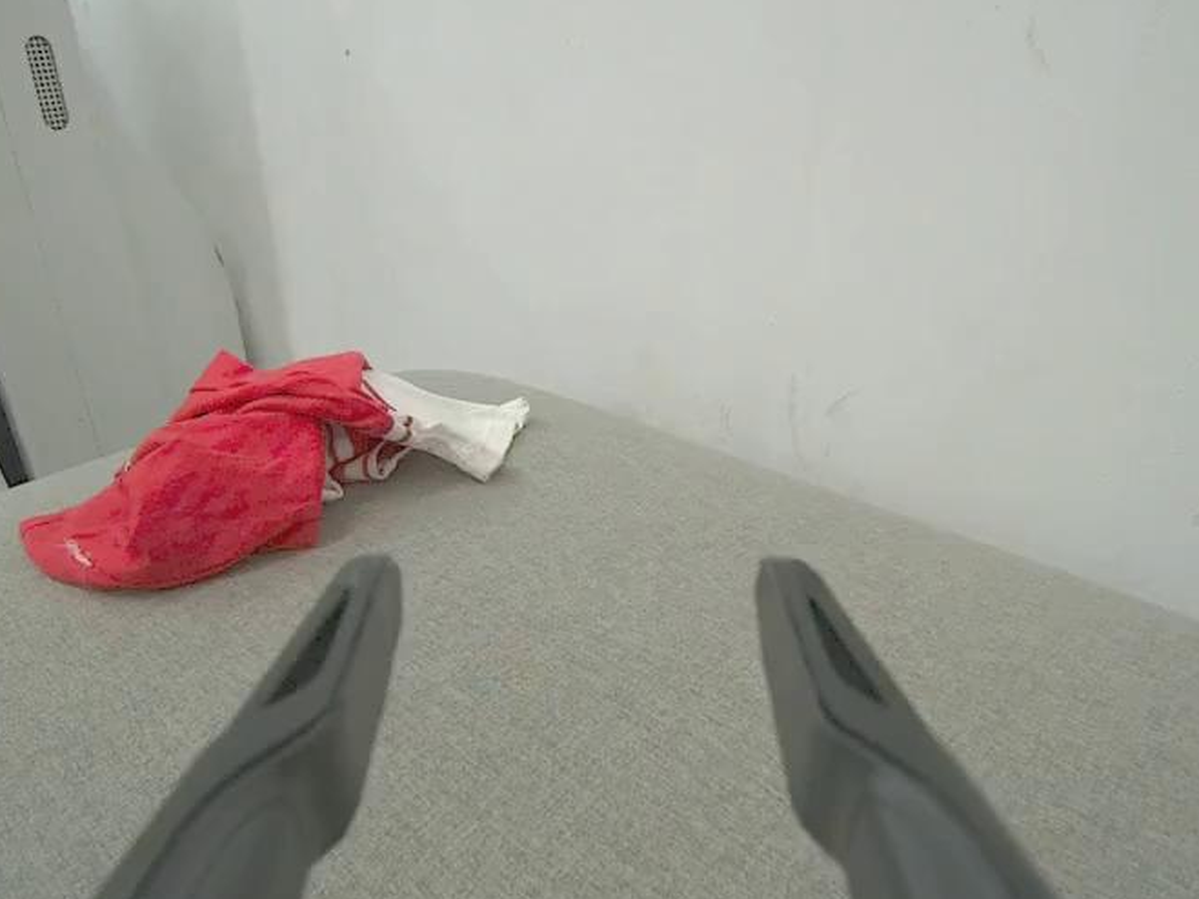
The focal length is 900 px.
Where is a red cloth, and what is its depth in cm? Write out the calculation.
Pixel: (211, 495)
Opposite edges: (168, 424), (274, 548)
Apparent span = √((274 − 168)² + (548 − 424)²) = 163 px
Actual span ≈ 7.6 cm
Depth = focal length × actual span / apparent span = 900 × 7.6 / 163 = 42.0 cm
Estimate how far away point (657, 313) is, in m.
0.731
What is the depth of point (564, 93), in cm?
71.7
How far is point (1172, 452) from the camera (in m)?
0.507
